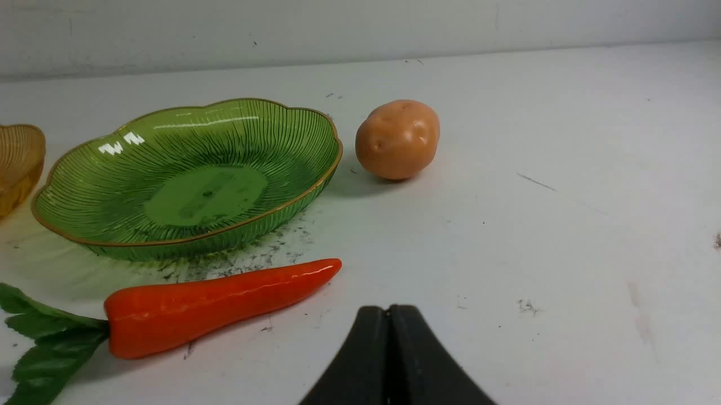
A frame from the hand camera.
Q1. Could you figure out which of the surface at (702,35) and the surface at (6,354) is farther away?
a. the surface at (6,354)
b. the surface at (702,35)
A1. b.

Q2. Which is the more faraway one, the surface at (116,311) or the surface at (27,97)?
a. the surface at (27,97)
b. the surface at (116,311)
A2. a.

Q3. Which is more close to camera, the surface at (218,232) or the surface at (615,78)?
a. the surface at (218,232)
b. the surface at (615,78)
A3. a.

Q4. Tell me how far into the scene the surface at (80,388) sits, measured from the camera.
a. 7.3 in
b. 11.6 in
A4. b.

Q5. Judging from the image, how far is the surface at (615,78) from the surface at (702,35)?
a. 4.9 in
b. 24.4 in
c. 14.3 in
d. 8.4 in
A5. d.

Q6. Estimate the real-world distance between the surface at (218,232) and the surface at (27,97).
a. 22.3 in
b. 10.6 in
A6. a.

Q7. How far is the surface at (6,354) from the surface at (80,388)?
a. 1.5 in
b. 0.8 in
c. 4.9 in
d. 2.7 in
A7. d.

